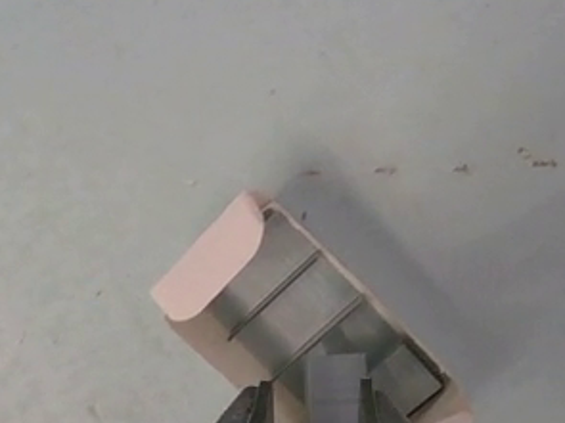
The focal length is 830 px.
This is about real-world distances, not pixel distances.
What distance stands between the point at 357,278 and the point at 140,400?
0.056m

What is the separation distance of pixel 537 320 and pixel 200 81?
85 millimetres

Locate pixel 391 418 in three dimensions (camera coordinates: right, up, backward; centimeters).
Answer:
(1.6, -3.1, -11.9)

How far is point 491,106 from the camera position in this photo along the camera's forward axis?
0.164m

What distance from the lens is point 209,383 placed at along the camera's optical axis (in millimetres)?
179

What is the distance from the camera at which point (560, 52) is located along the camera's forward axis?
0.161 m

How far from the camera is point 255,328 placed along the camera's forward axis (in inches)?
6.46

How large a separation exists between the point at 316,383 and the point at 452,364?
0.031 m

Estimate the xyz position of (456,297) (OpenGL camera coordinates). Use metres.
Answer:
(0.037, -0.018, -0.171)

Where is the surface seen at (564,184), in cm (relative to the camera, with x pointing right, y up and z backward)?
(5.7, 0.5, -16.5)

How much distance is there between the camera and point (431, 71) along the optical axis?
0.164 meters

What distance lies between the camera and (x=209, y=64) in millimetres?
168

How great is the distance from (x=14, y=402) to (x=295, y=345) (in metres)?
0.067

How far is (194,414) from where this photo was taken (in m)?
0.180

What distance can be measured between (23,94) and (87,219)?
2.8 centimetres

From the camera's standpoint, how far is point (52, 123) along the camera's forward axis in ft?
0.568

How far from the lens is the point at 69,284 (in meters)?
0.178

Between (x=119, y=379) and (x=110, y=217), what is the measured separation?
36mm
